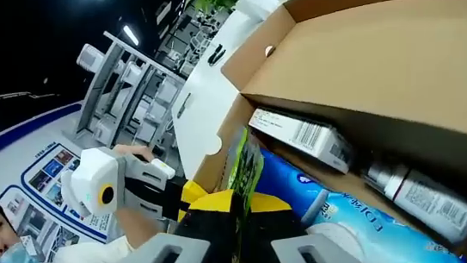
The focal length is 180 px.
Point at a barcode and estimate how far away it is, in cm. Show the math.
Pixel: (300, 132)
Opposite edges: (302, 144), (311, 123)
Span in the image = √((311 − 302)² + (144 − 123)²) = 23 px
Physical span ≈ 1.8 cm
Depth = focal length × physical span ÷ span in the image = 180 × 1.8 ÷ 23 = 14.1 cm
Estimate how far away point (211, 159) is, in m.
0.226
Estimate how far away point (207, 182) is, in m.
0.224
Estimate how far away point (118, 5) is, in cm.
251.3
